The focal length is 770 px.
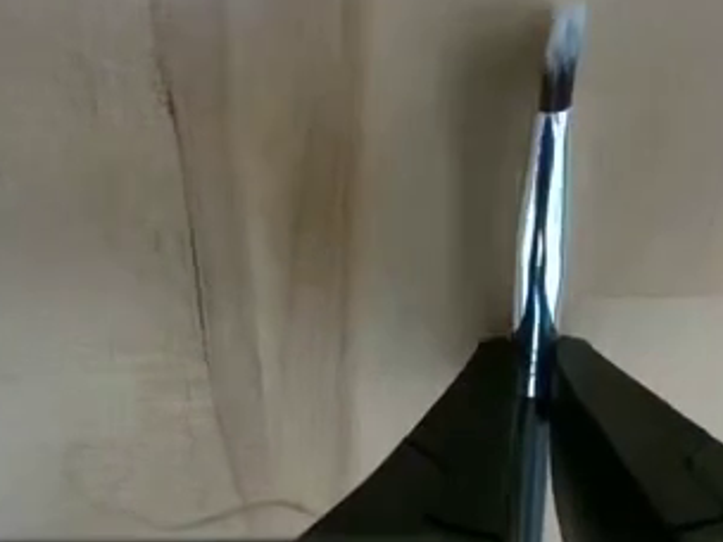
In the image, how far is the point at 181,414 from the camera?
0.375 feet

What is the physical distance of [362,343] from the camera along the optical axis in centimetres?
10.9

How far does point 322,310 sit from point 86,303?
0.098ft

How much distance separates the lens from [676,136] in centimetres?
9.5

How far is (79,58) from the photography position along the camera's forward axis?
91 millimetres

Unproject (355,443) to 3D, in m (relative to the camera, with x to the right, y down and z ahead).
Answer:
(-0.001, 0.026, 0.118)

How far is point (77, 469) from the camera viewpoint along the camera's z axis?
119 millimetres

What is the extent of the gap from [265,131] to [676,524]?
6.3cm

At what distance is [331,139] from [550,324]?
40 millimetres

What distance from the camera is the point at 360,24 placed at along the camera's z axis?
89 mm

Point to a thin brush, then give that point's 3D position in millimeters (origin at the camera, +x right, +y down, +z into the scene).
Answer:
(543, 186), at (24, -11, 98)

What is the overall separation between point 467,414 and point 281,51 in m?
0.05

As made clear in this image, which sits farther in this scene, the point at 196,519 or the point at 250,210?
the point at 196,519

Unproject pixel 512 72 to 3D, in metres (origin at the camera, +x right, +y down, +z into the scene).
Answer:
(0.018, -0.024, 0.092)

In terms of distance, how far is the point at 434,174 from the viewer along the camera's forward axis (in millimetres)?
98

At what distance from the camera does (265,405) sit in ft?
0.37

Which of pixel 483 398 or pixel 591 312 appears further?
pixel 591 312

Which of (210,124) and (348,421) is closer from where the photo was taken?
(210,124)
